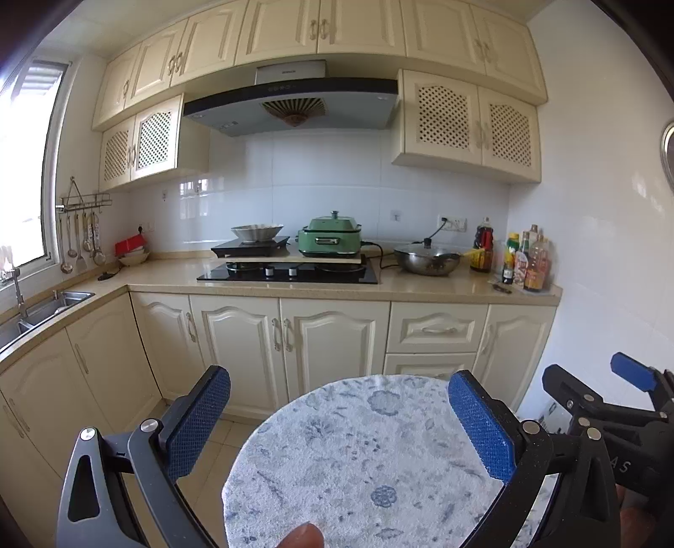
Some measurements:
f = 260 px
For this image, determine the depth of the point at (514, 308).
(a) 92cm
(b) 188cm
a
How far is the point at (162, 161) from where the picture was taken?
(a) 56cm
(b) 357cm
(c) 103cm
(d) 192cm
c
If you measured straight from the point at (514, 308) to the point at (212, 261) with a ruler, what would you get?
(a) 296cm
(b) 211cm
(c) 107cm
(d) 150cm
d
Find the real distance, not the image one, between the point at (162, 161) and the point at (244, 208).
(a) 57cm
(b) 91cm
a
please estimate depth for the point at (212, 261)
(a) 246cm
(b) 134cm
b
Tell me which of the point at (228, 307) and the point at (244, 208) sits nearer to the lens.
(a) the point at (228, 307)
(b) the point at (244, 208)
a
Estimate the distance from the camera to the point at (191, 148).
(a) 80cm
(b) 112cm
b
